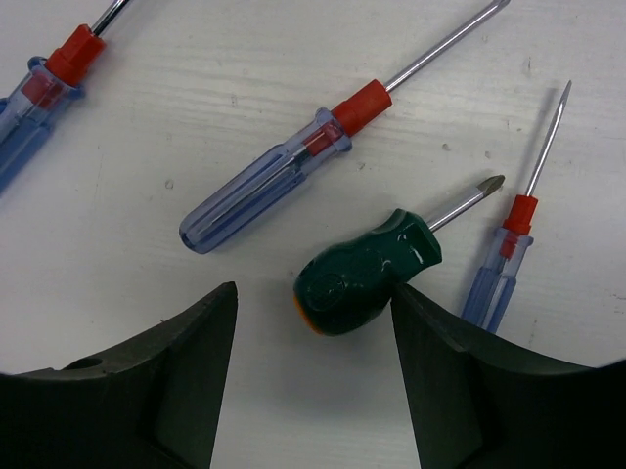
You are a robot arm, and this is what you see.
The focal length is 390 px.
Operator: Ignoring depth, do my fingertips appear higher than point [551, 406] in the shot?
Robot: Yes.
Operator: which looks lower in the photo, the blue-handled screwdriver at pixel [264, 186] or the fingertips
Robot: The fingertips.
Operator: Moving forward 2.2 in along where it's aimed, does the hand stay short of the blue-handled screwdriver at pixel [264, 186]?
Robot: No.
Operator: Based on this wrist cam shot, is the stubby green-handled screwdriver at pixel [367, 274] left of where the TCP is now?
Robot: No.
